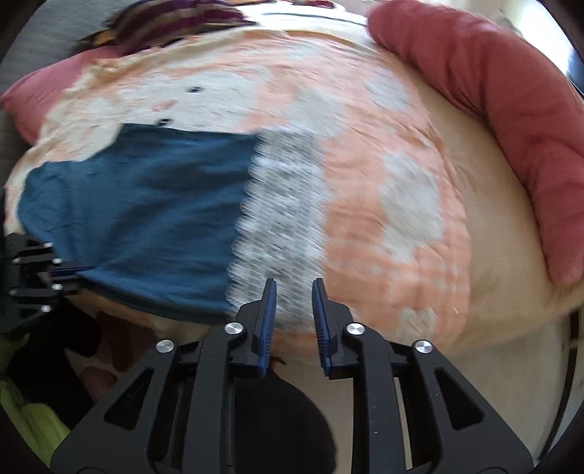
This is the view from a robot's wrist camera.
[INFO] 3D dist the surface at (202, 331) to the surface at (370, 78) (cm): 55.2
[INFO] the surface at (370, 78) z-depth (cm): 39.5
[INFO] farther one between the surface at (413, 88) and the surface at (418, 320): surface at (413, 88)
[INFO] direct distance the surface at (356, 115)–the surface at (392, 151) (cm): 9.1
[INFO] distant one of the surface at (202, 331), the surface at (356, 115): surface at (356, 115)
